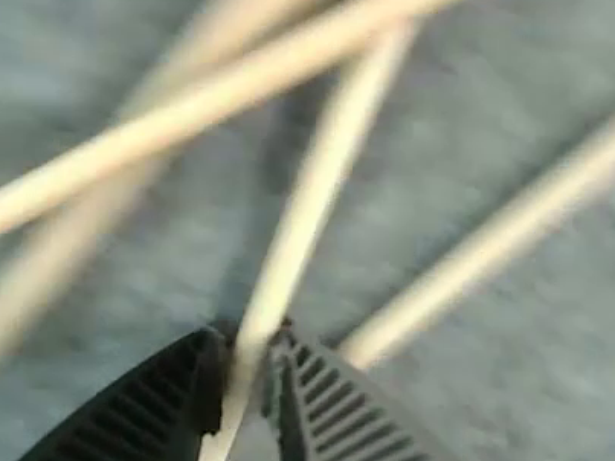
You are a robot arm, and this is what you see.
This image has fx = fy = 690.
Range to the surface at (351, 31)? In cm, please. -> 8.9 centimeters.
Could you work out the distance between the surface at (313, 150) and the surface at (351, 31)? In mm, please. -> 20 millimeters.
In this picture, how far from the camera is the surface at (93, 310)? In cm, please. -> 11.6 centimeters.
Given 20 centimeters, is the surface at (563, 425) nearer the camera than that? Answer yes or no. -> Yes.
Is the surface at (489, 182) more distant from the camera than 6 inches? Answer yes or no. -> No.
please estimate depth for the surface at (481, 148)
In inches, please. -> 4.2 inches.
